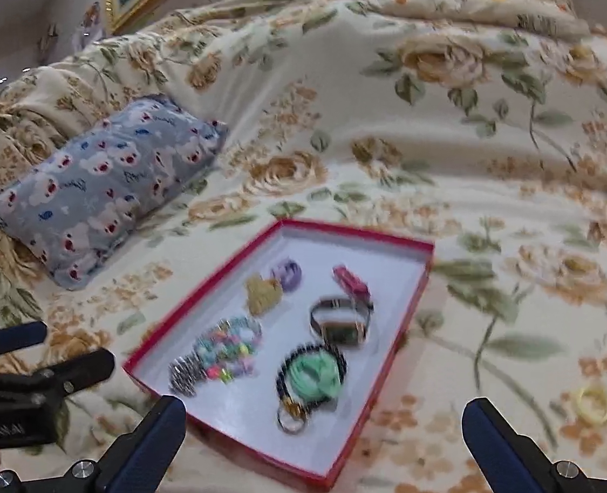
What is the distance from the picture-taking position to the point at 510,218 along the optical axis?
0.427m

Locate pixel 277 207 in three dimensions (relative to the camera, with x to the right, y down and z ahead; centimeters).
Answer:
(-4.9, -7.3, 61.4)

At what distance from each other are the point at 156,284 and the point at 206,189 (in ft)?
1.151

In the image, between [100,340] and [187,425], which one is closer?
[187,425]

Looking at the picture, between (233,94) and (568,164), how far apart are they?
75.4cm

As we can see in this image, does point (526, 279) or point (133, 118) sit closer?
point (526, 279)

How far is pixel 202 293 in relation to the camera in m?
0.351

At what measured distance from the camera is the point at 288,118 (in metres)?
0.686

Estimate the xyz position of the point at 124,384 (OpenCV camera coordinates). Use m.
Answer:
(-0.193, 0.137, 0.293)

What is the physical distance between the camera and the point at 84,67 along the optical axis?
68.9 centimetres

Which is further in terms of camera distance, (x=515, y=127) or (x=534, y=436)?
(x=515, y=127)

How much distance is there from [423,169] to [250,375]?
491 millimetres

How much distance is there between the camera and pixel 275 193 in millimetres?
662

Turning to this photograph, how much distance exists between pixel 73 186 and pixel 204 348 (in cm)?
50.6

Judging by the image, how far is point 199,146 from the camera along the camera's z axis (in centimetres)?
78.8

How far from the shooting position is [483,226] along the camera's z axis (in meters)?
0.421

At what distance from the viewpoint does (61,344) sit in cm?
38.4

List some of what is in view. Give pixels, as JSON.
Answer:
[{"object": "small yellow elastic ring", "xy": [596, 402]}]
